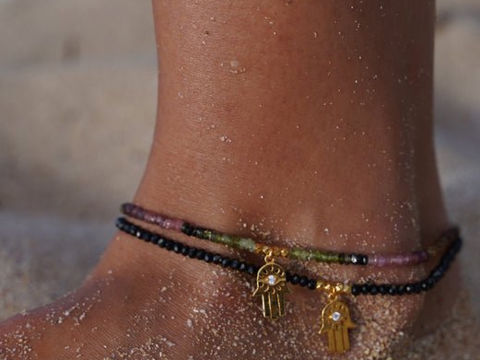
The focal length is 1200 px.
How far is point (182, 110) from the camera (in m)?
0.31
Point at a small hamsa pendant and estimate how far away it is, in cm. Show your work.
Position in the image: (272, 289)
Edge pixels: (270, 261), (274, 319)
Size in pixels = sqrt((274 - 270)^2 + (319 - 261)^2) = 58 px
Actual size ≈ 1.5 cm
Depth = focal length * actual size / size in pixels = 1200 * 1.5 / 58 = 31.0 cm
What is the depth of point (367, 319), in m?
0.32
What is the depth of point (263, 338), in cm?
31.5
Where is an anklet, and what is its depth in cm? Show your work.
Position in the image: (334, 292)
Edge pixels: (119, 228), (428, 289)
Size in pixels = sqrt((428 - 119)^2 + (289 - 228)^2) = 315 px
Actual size ≈ 8.3 cm
Depth = focal length * actual size / size in pixels = 1200 * 8.3 / 315 = 31.6 cm
